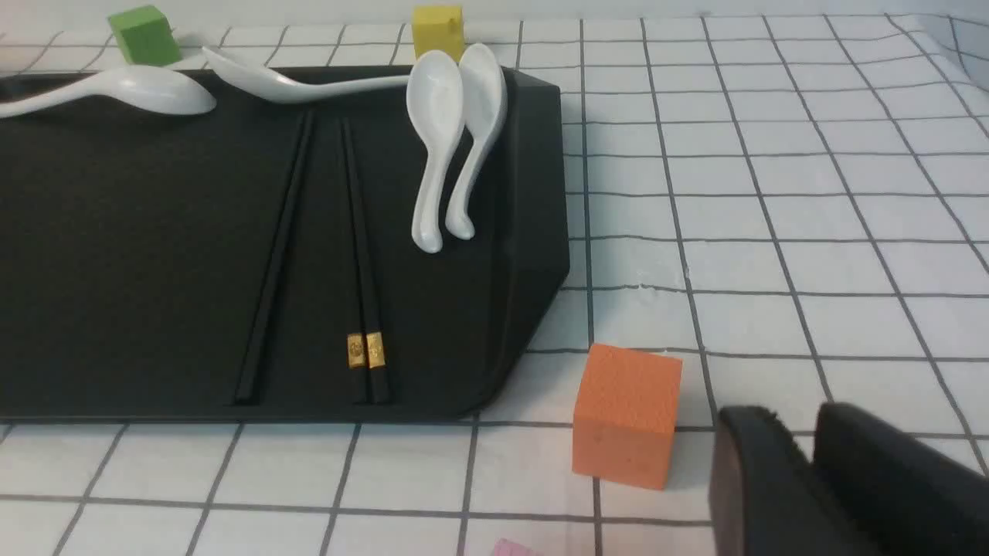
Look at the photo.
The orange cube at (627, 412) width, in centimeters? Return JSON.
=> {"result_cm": 3.4}
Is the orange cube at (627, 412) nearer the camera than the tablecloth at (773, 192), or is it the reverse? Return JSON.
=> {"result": "orange cube"}
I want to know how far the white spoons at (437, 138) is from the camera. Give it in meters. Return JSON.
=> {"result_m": 0.391}
